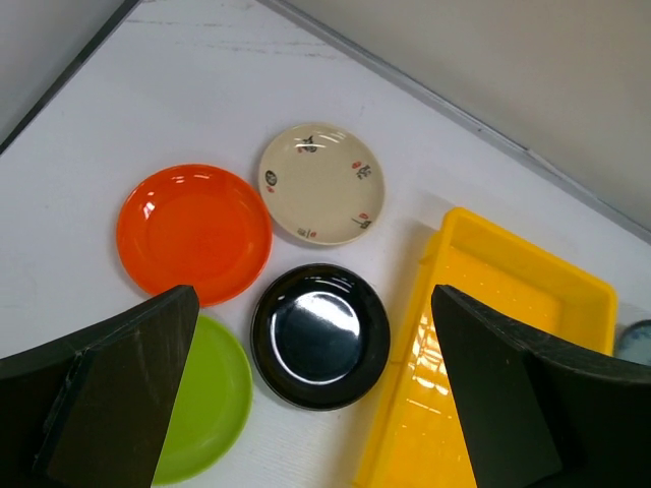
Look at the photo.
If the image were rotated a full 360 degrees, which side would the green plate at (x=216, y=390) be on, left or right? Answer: Left.
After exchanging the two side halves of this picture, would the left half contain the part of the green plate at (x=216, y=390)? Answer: No.
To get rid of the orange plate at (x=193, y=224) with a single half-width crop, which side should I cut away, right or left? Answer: Left.
